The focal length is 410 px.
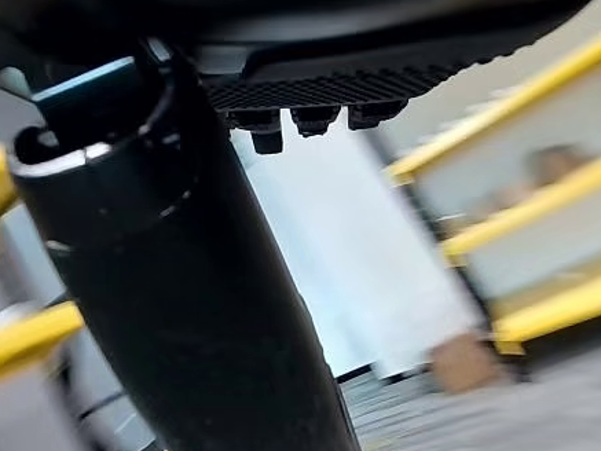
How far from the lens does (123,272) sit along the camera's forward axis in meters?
0.060

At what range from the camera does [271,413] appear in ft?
0.276

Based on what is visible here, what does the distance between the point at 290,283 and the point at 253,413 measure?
27 mm

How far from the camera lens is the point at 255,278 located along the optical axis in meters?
0.070

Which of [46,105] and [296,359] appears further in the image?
[296,359]

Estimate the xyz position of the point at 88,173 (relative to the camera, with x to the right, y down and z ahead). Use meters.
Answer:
(-0.027, -0.007, 0.052)

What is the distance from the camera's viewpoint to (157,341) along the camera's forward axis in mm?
67

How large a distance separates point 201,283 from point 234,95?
3.2cm

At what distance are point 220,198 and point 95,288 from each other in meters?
0.023

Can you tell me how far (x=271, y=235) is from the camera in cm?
7.6

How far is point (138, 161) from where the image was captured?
2.07 inches

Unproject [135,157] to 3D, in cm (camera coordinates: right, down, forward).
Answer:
(-2.1, -0.9, 5.2)

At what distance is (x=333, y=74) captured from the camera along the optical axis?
64mm

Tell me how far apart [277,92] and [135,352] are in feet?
0.163

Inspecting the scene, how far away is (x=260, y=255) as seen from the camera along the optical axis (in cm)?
7.1

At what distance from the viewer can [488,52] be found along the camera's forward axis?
62 millimetres

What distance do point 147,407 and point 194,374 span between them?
1.1 centimetres

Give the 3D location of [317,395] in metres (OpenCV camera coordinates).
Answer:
(0.003, 0.036, 0.089)

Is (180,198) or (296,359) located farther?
(296,359)
